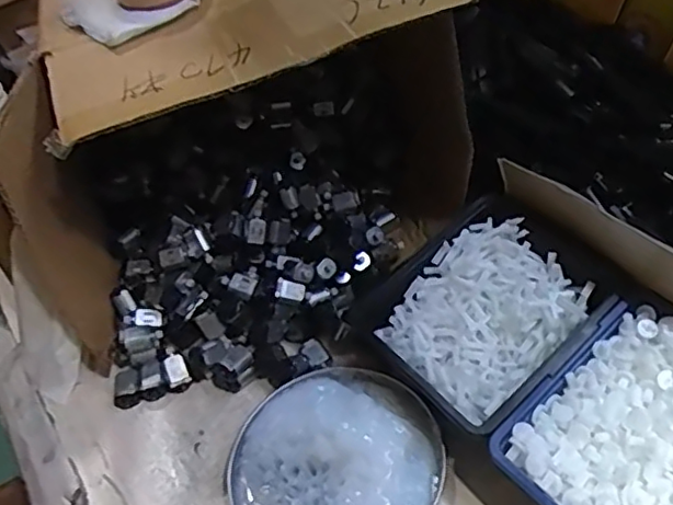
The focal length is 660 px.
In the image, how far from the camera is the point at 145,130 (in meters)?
0.621

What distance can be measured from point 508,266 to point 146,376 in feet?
0.965

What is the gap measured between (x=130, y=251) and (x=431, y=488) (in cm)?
32.8

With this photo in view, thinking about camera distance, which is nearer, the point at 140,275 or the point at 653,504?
the point at 653,504

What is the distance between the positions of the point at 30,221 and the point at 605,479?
1.342 ft

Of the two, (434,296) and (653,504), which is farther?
(434,296)

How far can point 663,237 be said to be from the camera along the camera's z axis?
0.449m

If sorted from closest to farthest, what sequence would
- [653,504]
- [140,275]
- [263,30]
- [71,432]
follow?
1. [653,504]
2. [263,30]
3. [71,432]
4. [140,275]

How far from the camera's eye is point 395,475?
448mm

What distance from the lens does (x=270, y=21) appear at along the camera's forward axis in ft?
1.551

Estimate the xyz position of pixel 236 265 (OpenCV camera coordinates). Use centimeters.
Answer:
(-8.1, 1.0, 55.3)

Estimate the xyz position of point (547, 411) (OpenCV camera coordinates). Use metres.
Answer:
(0.137, 0.103, 0.424)

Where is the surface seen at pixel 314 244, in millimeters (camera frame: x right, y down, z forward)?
(-19, -7, 574)

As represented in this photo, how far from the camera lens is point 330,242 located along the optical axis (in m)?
0.571

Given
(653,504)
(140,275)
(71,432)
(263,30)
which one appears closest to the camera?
(653,504)

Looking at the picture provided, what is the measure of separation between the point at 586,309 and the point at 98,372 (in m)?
0.389

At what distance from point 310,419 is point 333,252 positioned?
0.471 feet

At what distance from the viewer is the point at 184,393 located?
0.536 meters

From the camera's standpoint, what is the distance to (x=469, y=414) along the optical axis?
0.458 metres

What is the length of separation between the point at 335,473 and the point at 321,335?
12.5cm

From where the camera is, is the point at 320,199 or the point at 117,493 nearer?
the point at 117,493

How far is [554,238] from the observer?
0.503m

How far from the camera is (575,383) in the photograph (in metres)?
0.429
